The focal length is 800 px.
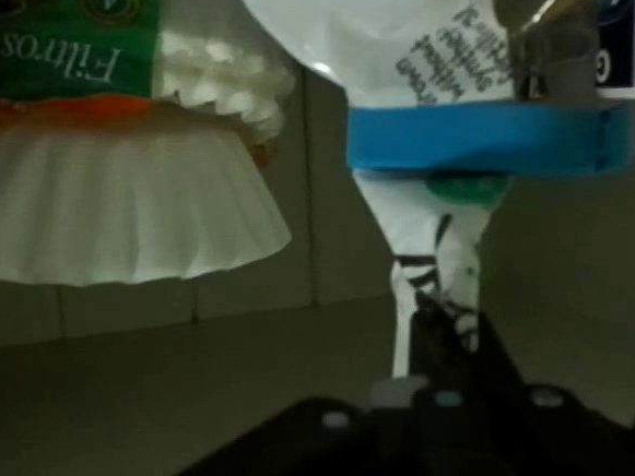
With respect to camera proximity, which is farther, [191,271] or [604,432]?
[191,271]

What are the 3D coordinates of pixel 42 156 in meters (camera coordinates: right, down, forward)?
(-0.083, -0.024, 0.242)

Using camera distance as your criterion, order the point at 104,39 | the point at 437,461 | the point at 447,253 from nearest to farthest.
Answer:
the point at 437,461
the point at 447,253
the point at 104,39

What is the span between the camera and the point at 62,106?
242 millimetres

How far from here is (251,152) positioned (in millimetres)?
304

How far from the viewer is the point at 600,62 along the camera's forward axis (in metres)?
0.34

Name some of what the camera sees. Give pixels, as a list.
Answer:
- packet (383,14)
- blue clip (486,141)

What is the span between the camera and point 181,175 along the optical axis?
0.26 metres

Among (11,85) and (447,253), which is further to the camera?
(11,85)

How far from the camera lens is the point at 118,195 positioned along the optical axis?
247 mm

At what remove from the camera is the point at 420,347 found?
153mm

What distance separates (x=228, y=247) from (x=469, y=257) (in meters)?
0.13

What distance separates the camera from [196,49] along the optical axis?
24.5 centimetres

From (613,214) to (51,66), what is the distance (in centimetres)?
33.7

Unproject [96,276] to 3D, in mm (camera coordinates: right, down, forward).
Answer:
(-67, 12, 242)

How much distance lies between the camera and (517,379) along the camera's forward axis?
137mm

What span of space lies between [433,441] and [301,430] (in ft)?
0.06

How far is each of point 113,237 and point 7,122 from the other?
0.155 feet
